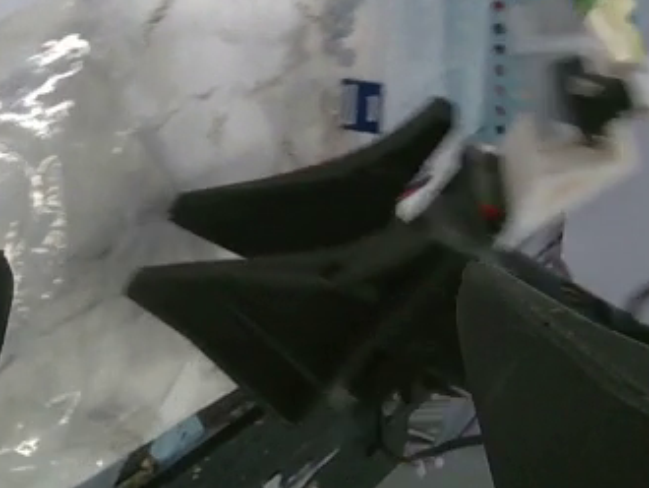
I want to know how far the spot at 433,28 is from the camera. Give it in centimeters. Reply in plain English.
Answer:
The distance between the lens and the spot at 433,28 is 41.7 centimeters.
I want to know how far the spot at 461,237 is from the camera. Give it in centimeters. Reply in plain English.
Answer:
The distance between the lens and the spot at 461,237 is 23.2 centimeters.
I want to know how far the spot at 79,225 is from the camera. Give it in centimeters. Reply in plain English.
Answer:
The distance between the lens and the spot at 79,225 is 29.0 centimeters.
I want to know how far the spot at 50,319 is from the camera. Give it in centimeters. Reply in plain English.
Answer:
The distance between the lens and the spot at 50,319 is 28.9 centimeters.
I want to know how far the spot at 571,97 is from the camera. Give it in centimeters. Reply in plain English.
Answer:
The distance between the lens and the spot at 571,97 is 23.3 centimeters.
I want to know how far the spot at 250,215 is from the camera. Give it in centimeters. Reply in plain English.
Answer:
The distance between the lens and the spot at 250,215 is 31.8 centimeters.
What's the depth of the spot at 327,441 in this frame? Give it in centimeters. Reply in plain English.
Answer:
Looking through the camera, the spot at 327,441 is about 51.2 centimeters away.
